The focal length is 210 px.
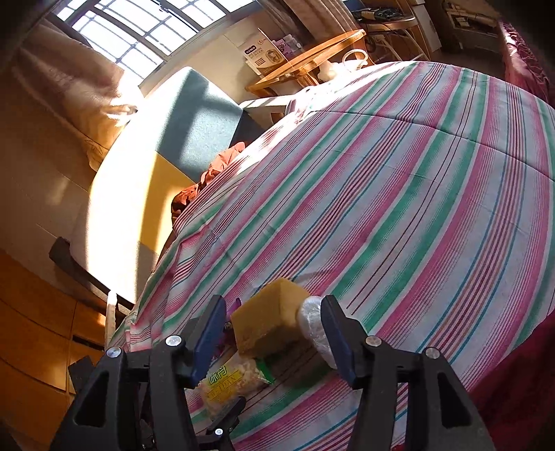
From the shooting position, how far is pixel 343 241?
0.22m

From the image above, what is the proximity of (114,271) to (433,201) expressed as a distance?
1.23 meters

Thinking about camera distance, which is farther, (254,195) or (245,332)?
(254,195)

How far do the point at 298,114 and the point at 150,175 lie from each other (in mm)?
663

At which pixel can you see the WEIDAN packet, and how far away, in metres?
(229, 382), 0.186 metres

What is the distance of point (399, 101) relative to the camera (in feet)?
0.84

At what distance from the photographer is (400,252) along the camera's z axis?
0.567ft

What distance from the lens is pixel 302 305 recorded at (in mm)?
169

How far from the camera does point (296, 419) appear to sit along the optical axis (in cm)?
14.8

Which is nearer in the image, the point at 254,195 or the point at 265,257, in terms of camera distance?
the point at 265,257

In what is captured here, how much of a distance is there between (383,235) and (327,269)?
0.07 m

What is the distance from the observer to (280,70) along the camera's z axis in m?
0.71

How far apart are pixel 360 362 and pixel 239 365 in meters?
0.17

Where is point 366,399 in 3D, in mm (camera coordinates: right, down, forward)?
(28, 47, 47)

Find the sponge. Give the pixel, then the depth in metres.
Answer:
[269,319], 0.168 metres

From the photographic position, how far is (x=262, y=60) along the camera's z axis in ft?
2.45

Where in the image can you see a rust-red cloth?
[208, 180]

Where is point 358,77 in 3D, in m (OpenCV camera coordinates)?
(0.204, -0.393, 0.366)

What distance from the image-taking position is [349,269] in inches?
7.83

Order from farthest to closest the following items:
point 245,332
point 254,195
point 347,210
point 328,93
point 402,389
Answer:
1. point 328,93
2. point 254,195
3. point 347,210
4. point 245,332
5. point 402,389
